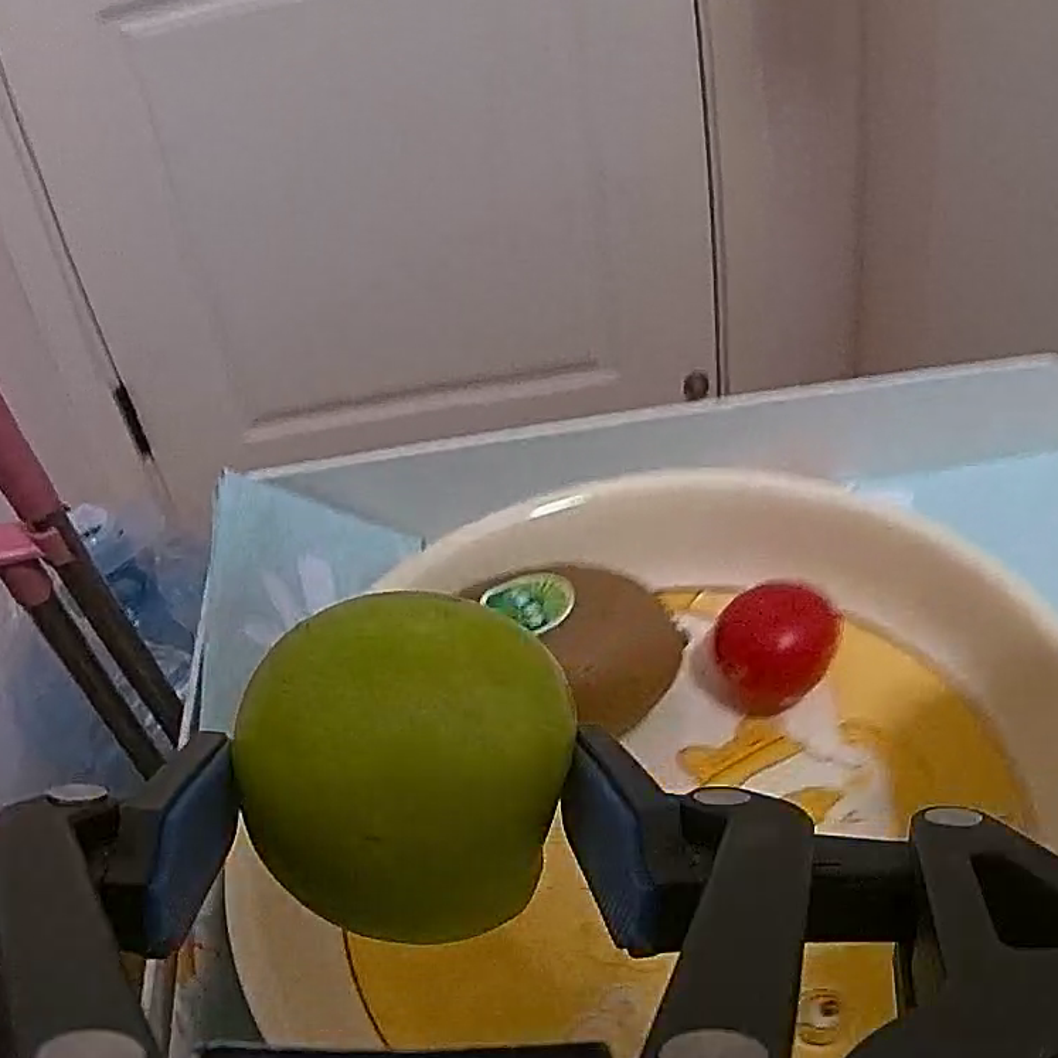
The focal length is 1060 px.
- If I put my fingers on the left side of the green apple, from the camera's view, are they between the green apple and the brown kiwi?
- no
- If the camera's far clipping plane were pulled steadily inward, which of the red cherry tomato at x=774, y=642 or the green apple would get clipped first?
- the red cherry tomato
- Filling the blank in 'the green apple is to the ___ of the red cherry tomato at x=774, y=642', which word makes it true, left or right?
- left
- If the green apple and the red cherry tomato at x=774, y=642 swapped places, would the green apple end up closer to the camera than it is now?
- no
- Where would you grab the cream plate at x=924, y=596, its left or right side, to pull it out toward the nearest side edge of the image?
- right
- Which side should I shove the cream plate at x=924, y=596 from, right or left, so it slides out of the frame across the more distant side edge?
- right
